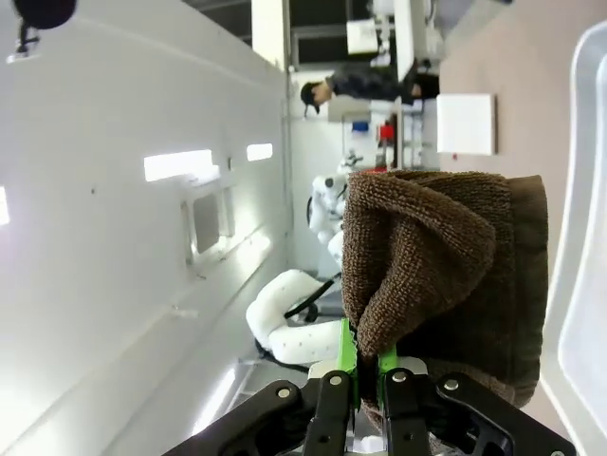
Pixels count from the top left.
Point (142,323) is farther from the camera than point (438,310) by 2.1 m.
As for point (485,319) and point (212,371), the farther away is point (212,371).
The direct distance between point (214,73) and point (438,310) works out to 3.7 m.
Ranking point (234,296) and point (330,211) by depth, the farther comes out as point (234,296).
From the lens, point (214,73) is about 3.3 m away.
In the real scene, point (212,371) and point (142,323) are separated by 1.2 m, point to point.
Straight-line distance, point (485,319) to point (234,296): 3.7 m.
